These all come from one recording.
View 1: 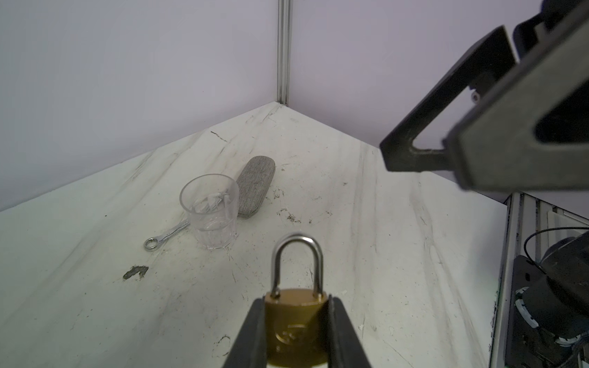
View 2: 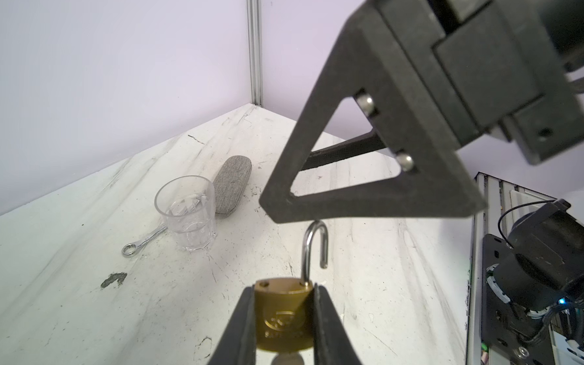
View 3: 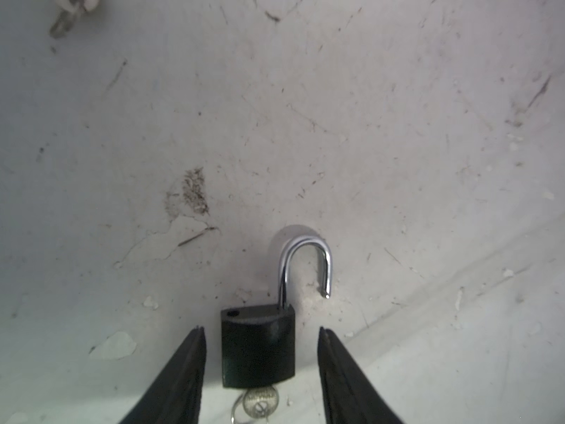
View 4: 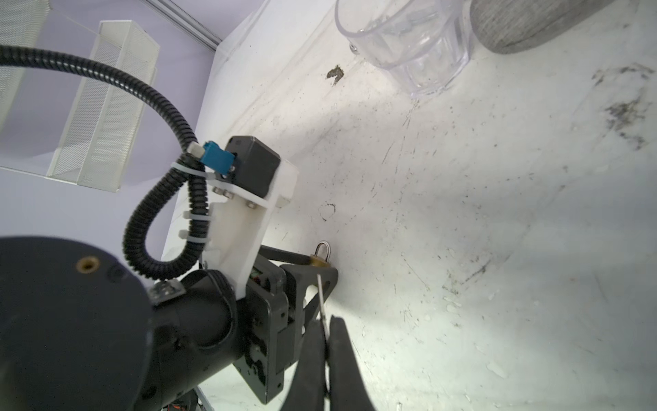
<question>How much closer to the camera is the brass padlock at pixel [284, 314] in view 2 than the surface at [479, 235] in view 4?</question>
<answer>72 mm</answer>
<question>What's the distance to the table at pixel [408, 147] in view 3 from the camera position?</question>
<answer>~120 mm</answer>
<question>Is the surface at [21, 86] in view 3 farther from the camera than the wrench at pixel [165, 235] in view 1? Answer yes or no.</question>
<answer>no</answer>
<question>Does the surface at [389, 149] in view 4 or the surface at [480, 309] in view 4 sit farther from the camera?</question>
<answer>the surface at [389, 149] in view 4</answer>
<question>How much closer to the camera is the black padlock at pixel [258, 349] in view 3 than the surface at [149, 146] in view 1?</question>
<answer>484 mm</answer>
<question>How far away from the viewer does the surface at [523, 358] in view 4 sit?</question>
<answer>~132 mm</answer>
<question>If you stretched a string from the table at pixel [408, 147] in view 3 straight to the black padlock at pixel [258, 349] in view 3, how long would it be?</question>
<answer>~110 mm</answer>
